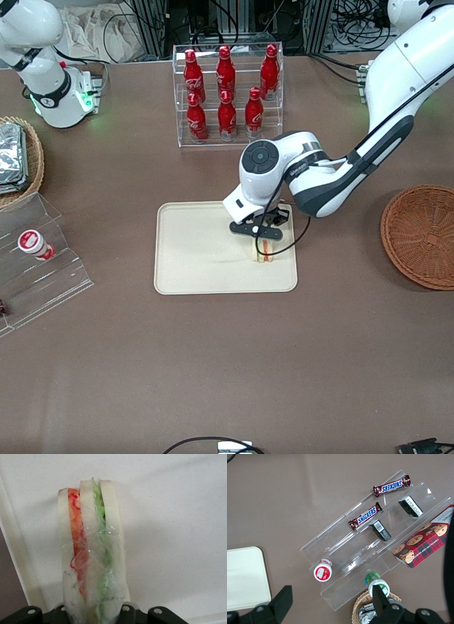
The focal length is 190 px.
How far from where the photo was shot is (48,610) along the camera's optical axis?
210 millimetres

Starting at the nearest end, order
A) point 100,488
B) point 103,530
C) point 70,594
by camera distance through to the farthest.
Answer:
point 70,594
point 103,530
point 100,488

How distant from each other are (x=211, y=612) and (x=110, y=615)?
14.6cm

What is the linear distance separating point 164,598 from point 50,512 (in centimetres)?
14.9

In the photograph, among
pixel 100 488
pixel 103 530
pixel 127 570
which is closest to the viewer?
pixel 103 530

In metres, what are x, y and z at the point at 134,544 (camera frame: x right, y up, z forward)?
(0.021, -0.005, 0.189)

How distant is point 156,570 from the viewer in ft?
0.637

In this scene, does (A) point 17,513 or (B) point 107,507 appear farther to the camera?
(A) point 17,513

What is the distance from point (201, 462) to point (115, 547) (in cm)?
11.6

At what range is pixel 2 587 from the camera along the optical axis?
0.211m

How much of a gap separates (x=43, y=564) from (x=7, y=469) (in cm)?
10.0

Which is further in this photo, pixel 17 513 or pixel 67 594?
pixel 17 513

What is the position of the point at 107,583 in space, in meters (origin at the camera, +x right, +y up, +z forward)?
(-0.004, -0.028, 0.116)

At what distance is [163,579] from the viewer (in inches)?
7.72

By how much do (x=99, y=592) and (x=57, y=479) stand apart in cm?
11.9

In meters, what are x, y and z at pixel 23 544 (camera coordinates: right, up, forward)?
(-0.093, -0.005, 0.194)

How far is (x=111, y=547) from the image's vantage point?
0.129 m

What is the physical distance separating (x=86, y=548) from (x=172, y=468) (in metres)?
0.110

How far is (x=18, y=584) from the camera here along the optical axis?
0.685ft

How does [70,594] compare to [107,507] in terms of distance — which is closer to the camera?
[70,594]

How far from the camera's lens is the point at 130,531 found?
18.6 cm

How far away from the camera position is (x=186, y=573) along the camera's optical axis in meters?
0.193

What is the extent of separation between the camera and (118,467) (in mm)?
173
